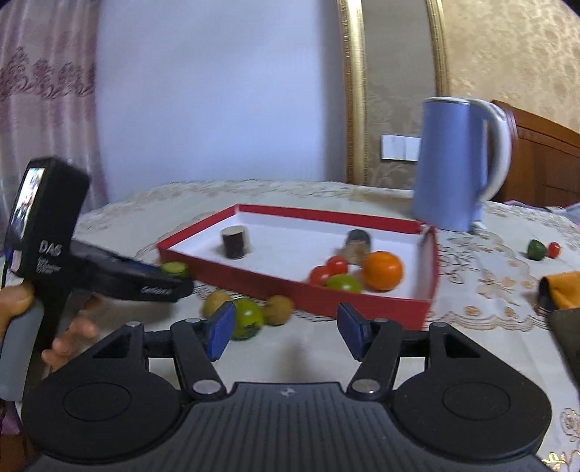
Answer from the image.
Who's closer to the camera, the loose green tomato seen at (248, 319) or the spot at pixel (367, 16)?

Going with the loose green tomato seen at (248, 319).

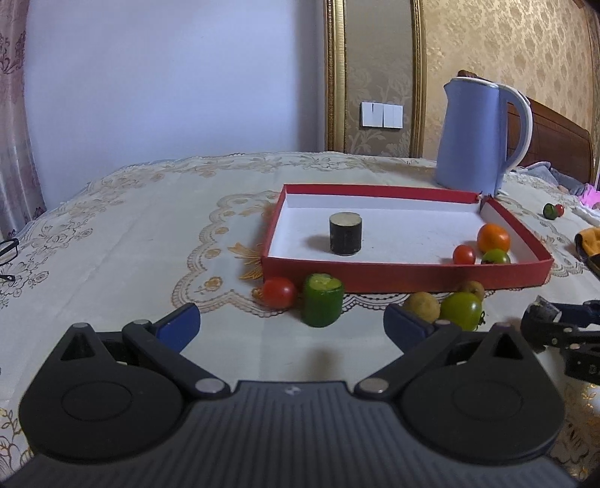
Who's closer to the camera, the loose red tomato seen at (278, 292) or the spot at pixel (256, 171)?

Going with the loose red tomato seen at (278, 292).

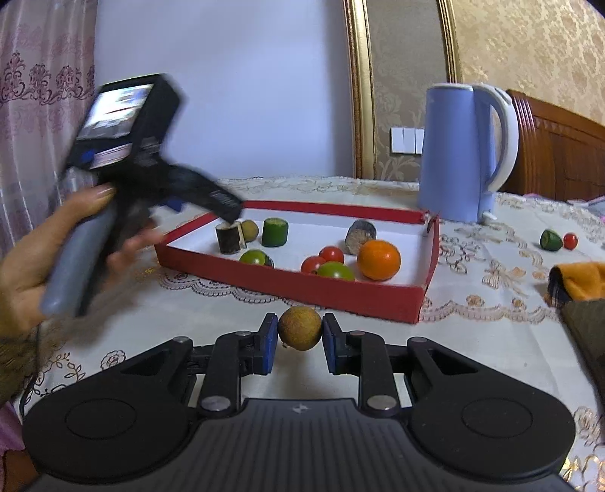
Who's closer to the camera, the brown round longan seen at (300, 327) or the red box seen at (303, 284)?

Going with the brown round longan.

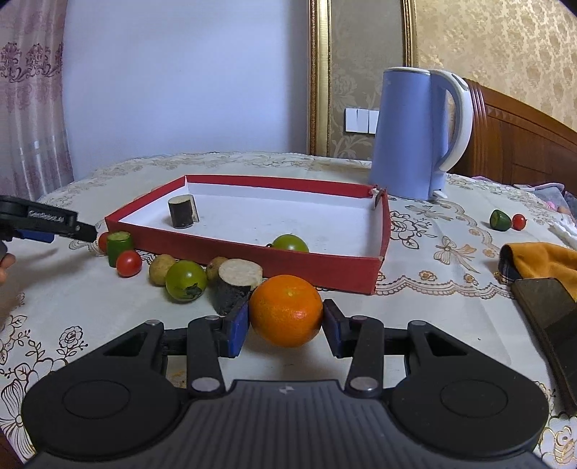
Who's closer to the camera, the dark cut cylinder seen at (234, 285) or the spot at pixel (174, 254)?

Going with the dark cut cylinder seen at (234, 285).

